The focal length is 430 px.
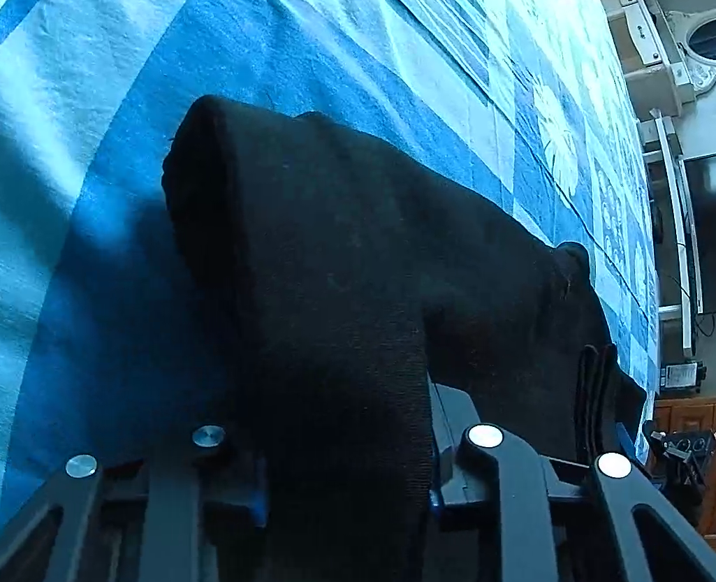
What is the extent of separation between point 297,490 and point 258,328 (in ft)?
0.11

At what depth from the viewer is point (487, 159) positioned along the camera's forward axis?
9.49 inches

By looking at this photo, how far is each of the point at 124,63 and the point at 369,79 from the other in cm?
10.7

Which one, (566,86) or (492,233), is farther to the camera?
(566,86)

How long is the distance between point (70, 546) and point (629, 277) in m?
0.71

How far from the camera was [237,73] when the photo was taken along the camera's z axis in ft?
0.40

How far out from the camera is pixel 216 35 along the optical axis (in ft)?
0.38

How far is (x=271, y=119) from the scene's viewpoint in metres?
0.09

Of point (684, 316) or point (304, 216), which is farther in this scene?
point (684, 316)

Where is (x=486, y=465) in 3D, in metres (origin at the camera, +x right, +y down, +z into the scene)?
(0.025, 0.034, 0.077)

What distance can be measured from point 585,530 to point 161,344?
0.11 metres

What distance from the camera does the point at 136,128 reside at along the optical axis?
9.8 centimetres

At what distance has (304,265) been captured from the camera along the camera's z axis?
8.2 cm

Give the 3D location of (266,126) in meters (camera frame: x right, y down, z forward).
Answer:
(-0.020, -0.036, 0.089)

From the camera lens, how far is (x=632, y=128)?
3.137ft

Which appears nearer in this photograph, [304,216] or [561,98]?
[304,216]

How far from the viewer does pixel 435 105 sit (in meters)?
0.20
